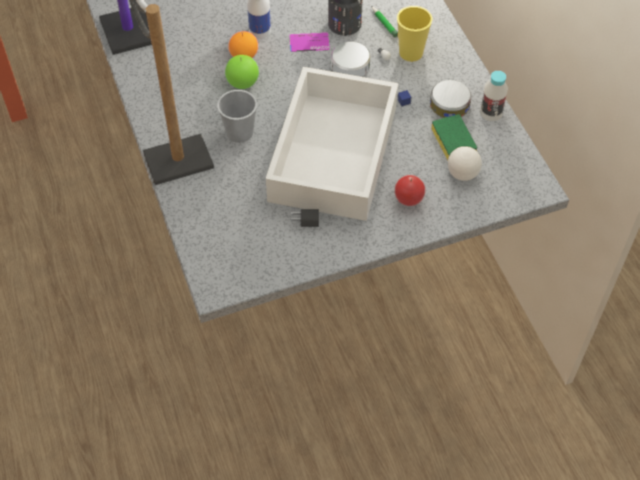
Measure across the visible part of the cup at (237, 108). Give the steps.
Actual size ≈ 10.5 cm
Opposite edges: (237, 90), (237, 142)
Apparent size = 142 - 90 = 52 px
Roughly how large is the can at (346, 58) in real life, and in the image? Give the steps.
Actual size ≈ 8.3 cm
Opposite edges: (331, 57), (369, 60)
Apparent size = sqrt((369 - 331)^2 + (60 - 57)^2) = 38 px
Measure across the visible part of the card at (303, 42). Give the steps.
Actual size ≈ 8.4 cm
Opposite edges: (290, 43), (328, 41)
Apparent size = sqrt((328 - 290)^2 + (43 - 41)^2) = 38 px
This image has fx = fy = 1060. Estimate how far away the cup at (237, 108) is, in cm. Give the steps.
Depth = focal length * actual size / apparent size = 1060 * 10.5 / 52 = 214.0 cm
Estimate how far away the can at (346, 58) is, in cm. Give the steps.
Depth = focal length * actual size / apparent size = 1060 * 8.3 / 38 = 231.5 cm
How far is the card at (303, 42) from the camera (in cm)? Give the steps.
Depth = focal length * actual size / apparent size = 1060 * 8.4 / 38 = 234.3 cm
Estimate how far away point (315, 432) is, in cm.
279.1
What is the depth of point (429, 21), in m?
2.24
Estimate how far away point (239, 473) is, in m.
2.73
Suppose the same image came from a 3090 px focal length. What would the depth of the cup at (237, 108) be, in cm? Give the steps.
Depth = focal length * actual size / apparent size = 3090 * 10.5 / 52 = 623.9 cm
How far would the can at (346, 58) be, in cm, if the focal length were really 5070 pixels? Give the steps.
Depth = focal length * actual size / apparent size = 5070 * 8.3 / 38 = 1107.4 cm
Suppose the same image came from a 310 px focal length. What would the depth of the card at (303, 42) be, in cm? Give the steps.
Depth = focal length * actual size / apparent size = 310 * 8.4 / 38 = 68.5 cm
